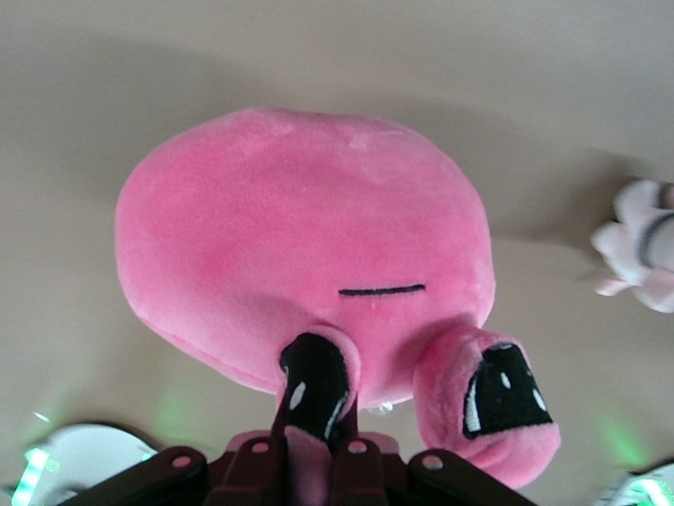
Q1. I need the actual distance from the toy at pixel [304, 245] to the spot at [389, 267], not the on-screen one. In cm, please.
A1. roughly 3.8 cm

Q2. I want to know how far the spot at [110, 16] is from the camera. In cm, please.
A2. roughly 37.8 cm

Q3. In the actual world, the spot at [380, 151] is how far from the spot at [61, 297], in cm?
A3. roughly 47.5 cm

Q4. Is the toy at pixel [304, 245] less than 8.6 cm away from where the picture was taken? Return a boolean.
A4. false

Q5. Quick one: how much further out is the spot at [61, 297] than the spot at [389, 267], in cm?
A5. roughly 33.2 cm

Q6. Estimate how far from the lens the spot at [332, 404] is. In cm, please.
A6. roughly 13.9 cm

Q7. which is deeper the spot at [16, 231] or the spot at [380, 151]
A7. the spot at [16, 231]

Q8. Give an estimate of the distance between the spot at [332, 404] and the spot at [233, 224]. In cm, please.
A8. roughly 9.2 cm

